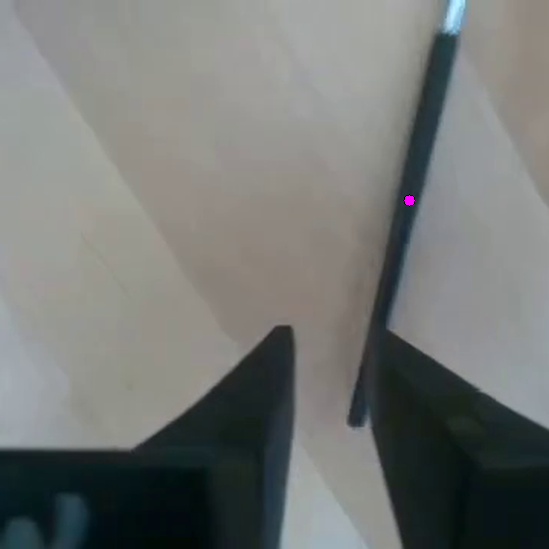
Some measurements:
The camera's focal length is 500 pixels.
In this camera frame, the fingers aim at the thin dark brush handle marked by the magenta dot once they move up.
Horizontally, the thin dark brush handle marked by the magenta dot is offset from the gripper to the right.
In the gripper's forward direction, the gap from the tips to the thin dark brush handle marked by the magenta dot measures 1.3 in.
